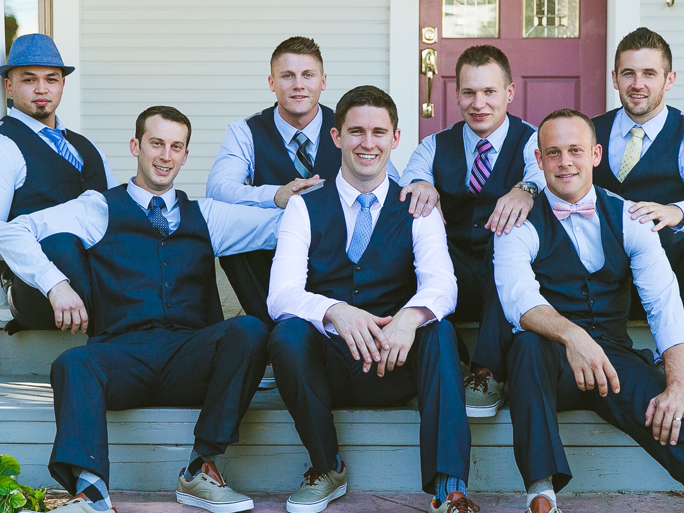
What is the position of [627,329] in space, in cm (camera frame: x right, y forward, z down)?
(101, 332, 26)

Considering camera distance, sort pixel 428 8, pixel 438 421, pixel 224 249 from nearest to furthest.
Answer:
pixel 438 421 < pixel 224 249 < pixel 428 8

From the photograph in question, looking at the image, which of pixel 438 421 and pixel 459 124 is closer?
pixel 438 421

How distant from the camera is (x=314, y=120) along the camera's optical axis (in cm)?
360

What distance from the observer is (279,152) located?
139 inches

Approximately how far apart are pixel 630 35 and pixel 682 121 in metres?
0.35

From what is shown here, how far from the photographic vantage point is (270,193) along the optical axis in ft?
11.0

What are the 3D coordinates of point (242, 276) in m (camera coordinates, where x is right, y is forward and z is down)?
(-0.35, 3.27, 0.07)

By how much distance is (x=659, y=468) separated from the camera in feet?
9.77

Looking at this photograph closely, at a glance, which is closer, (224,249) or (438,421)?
(438,421)

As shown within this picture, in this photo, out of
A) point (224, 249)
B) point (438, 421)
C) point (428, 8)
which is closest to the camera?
point (438, 421)

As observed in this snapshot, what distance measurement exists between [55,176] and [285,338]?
1123 mm

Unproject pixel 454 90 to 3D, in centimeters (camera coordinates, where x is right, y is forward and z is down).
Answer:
(64, 531, -95)

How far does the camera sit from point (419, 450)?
2.96m

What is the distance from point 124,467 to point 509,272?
1365mm

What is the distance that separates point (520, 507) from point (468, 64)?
1.48 m

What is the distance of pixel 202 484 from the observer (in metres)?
2.83

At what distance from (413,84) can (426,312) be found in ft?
9.06

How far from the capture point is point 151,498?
2.97 m

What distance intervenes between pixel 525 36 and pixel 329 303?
3.02 meters

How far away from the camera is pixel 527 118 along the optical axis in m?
5.32

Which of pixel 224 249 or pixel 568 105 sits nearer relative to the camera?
pixel 224 249

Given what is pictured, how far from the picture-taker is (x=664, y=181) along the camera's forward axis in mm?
3196
